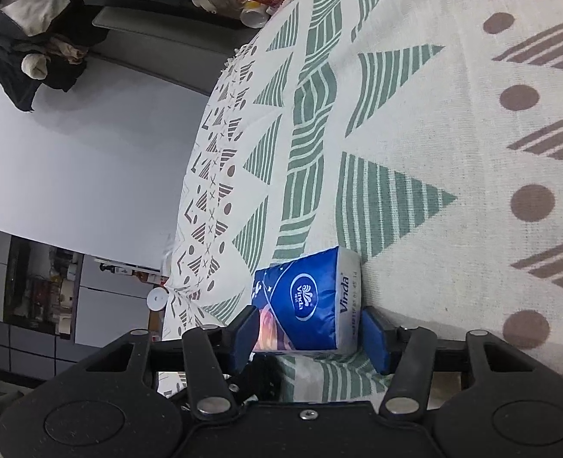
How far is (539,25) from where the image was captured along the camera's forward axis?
0.280 feet

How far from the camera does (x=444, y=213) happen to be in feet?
0.392

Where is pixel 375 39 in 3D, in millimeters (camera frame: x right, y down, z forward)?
(60, -127, 180)

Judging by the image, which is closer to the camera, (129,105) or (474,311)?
(474,311)

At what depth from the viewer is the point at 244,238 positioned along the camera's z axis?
310mm

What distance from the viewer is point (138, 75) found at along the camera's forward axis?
1.357 metres

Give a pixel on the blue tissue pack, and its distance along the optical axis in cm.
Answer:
(306,301), 13.3 cm

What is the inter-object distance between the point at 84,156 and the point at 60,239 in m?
0.378

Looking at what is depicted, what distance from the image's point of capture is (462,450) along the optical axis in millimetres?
38

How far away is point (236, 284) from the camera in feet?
0.980

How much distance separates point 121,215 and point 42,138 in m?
0.545

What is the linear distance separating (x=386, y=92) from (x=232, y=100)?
32.8cm

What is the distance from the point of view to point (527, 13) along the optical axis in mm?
89

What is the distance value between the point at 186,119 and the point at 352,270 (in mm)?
1551

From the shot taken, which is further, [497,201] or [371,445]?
[497,201]

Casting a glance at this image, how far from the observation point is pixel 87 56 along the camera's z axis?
118.8cm

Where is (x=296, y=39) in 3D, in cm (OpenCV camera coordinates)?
(1.2, -20.5, 30.5)

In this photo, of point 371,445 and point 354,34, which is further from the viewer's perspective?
point 354,34
